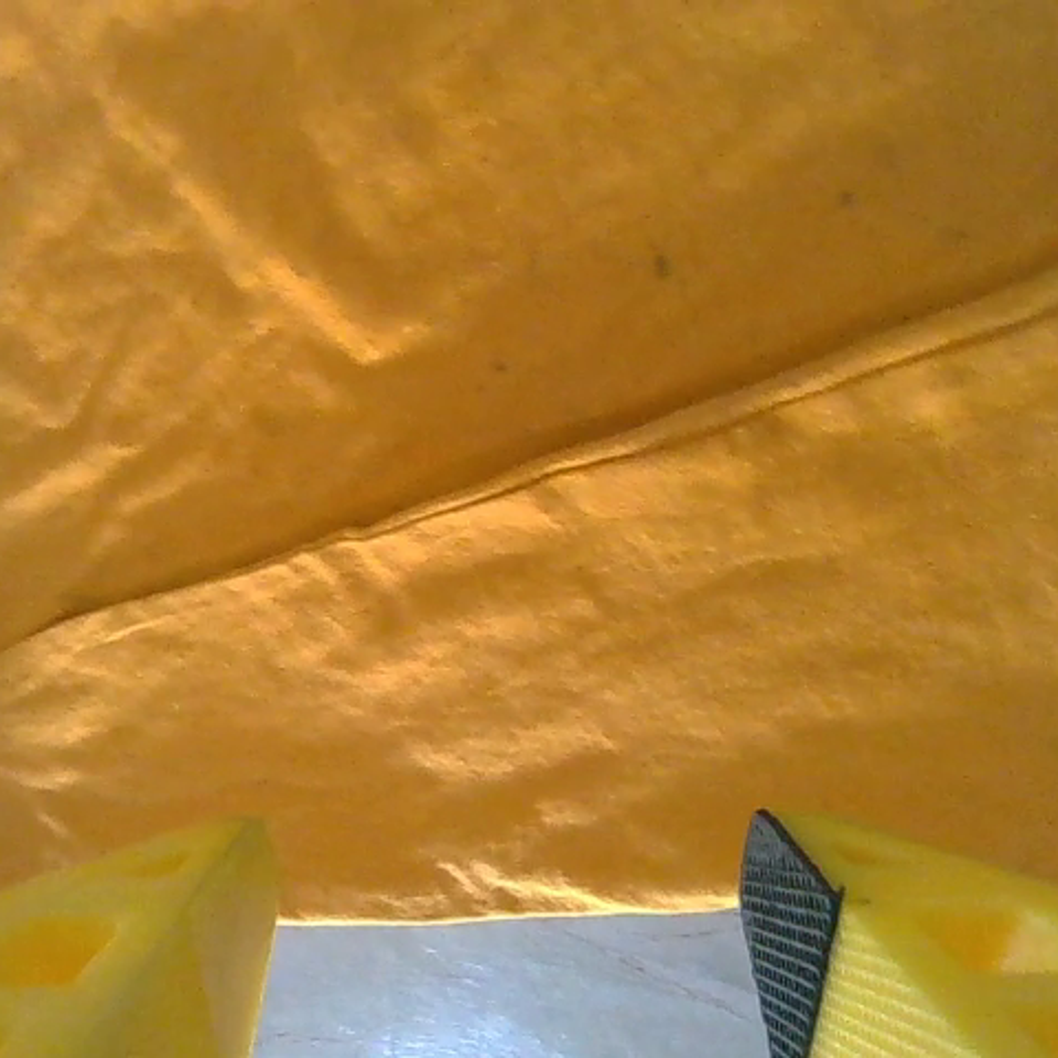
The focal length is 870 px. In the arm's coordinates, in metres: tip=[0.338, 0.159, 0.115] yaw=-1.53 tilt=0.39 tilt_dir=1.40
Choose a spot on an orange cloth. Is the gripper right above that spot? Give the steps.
Orange cloth: pixel (492, 441)
Going straight down, the gripper lands at: (685, 538)
Gap right in the image ~ -0.042 m
Gap up in the image ~ 0.017 m
Image right, in the arm's axes = (cos(yaw), sin(yaw)) = (cos(-1.53), sin(-1.53)) = (0.041, -0.999)
Image up, in the arm's axes = (-sin(yaw), cos(yaw)) = (0.999, 0.041)
Move = gap right * image right + gap up * image up = -0.042 * (0.041, -0.999) + 0.017 * (0.999, 0.041) = (0.015, 0.043) m
Goal = tip + move = (0.338, 0.159) + (0.015, 0.043) = (0.353, 0.202) m
Distance to move = sqrt(0.015**2 + 0.043**2) = 0.046 m
Lined up (within 0.02 m)? 0.046 >= 0.02, so no
